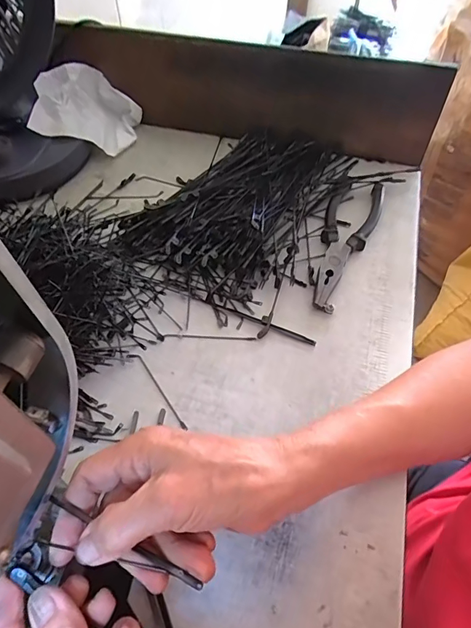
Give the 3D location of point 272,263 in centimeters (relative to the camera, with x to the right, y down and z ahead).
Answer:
(3.7, -5.0, 42.2)

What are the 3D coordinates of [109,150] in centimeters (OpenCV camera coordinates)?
(-15.2, -19.8, 51.5)

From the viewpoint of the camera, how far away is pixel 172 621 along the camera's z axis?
10.23 inches

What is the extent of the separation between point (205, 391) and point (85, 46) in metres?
0.456

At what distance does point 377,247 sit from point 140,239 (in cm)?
24.5

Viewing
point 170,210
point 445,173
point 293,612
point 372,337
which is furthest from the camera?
point 445,173

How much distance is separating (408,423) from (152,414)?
7.48 inches

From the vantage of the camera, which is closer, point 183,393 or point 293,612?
point 293,612

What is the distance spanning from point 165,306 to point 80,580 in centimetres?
22.8

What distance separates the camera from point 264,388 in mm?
353

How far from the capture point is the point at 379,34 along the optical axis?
153.6 centimetres

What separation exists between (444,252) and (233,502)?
4.009ft

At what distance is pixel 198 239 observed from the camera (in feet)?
1.385

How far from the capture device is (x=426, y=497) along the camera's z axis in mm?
383

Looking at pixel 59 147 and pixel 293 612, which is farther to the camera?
pixel 59 147

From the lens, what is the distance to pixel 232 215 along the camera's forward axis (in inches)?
17.08

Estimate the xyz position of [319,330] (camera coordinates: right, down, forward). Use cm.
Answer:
(7.6, 1.5, 38.6)

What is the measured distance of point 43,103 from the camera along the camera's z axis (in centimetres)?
49.1

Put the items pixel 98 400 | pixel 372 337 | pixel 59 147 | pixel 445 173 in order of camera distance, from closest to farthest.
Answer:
pixel 98 400
pixel 372 337
pixel 59 147
pixel 445 173

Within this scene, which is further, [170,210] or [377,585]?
[170,210]

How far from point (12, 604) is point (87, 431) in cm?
13.0

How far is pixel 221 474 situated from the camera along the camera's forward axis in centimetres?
21.3

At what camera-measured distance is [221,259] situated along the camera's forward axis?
41.1cm
